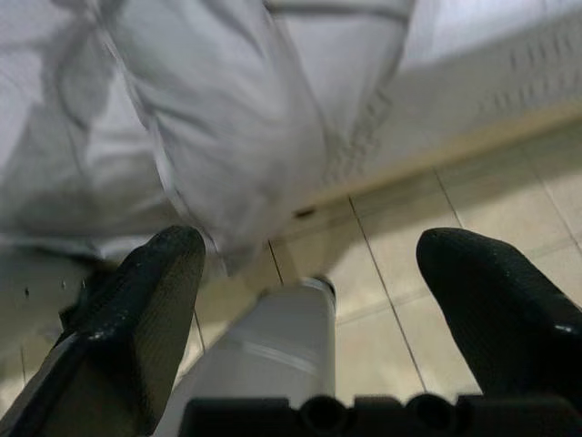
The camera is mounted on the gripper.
the spot at pixel 372,112 vs the spot at pixel 519,217 nearer camera: spot at pixel 372,112
camera depth of the spot at pixel 467,328 (metres): 0.08
closer to camera (the spot at pixel 45,148 vs the spot at pixel 475,48): spot at pixel 45,148
the spot at pixel 506,301 vs the spot at pixel 147,225 farther: spot at pixel 147,225
the spot at pixel 45,148 → the spot at pixel 506,301 length (metres): 0.32
